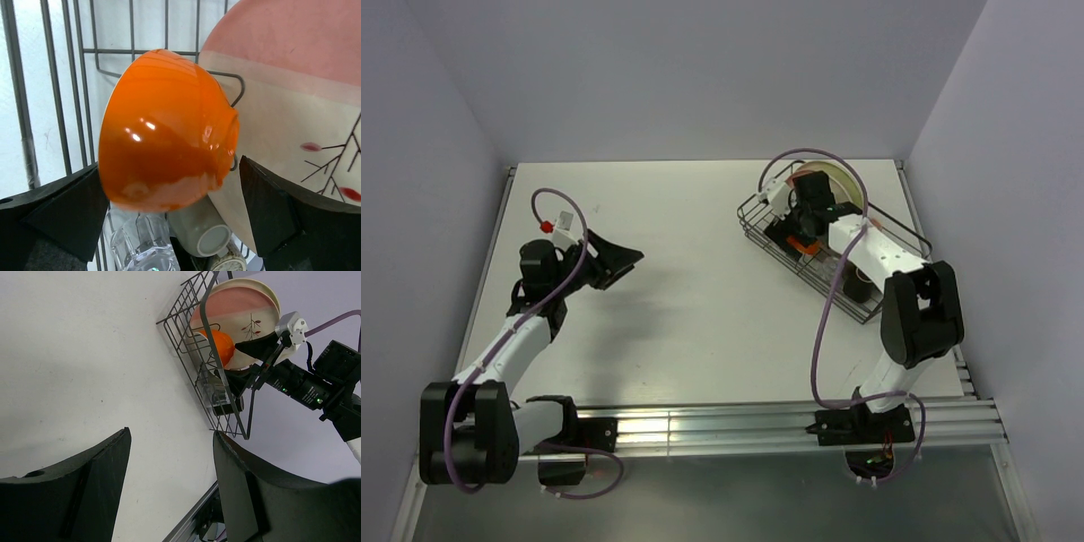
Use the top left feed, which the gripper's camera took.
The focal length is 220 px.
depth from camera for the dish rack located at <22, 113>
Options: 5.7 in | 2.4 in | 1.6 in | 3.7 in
3.7 in
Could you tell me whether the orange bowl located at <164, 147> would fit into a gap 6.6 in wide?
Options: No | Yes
Yes
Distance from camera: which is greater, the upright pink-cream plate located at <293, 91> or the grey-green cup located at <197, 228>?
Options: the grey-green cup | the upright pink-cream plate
the grey-green cup
